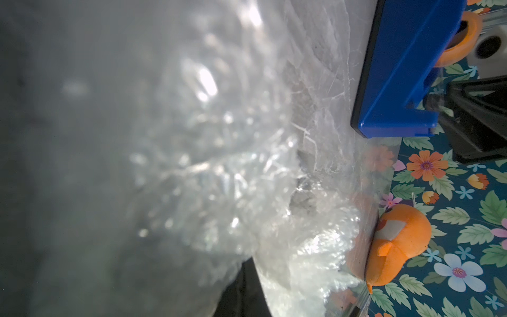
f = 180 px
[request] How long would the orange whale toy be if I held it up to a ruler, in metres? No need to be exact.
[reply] 0.18 m
